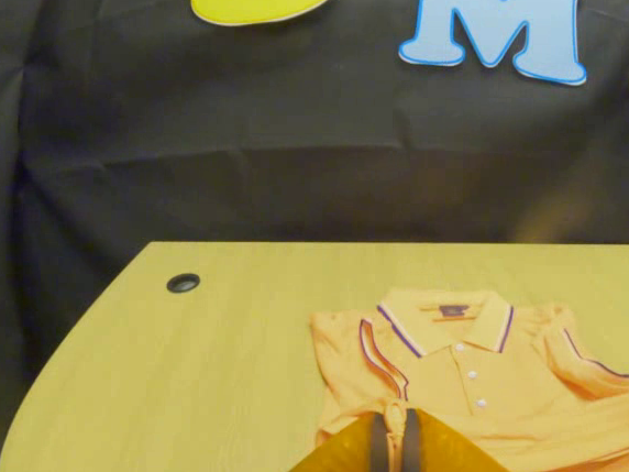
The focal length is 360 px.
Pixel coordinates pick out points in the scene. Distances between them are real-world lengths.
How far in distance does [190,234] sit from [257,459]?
0.60m

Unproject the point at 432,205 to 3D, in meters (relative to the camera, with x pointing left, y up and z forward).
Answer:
(-0.236, 0.073, 0.679)

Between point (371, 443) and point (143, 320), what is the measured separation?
453 millimetres

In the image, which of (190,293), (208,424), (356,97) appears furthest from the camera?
(356,97)

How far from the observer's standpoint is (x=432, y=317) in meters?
0.44

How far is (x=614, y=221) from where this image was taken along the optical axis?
23.45 inches

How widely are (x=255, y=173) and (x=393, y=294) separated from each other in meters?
0.40

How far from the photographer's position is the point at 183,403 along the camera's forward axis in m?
0.32

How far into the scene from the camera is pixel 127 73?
2.012 ft

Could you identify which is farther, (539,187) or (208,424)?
(539,187)

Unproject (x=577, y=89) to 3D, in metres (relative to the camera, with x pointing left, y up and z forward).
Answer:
(-0.517, 0.364, 0.517)

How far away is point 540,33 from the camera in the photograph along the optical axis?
49.1cm

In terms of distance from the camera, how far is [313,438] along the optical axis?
0.916 ft

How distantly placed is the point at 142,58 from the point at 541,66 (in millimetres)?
827

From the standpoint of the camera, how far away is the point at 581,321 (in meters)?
0.39

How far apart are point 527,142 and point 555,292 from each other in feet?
1.15

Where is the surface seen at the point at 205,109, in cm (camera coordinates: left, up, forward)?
(23.5, 28.9, 65.7)

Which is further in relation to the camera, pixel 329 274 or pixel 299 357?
pixel 329 274

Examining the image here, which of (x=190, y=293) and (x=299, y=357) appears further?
(x=190, y=293)

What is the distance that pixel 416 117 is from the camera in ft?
2.04

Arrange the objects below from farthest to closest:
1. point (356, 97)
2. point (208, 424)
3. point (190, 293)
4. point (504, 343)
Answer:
point (356, 97) → point (190, 293) → point (504, 343) → point (208, 424)

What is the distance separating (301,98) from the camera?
64.4cm

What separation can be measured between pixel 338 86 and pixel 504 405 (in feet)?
2.14
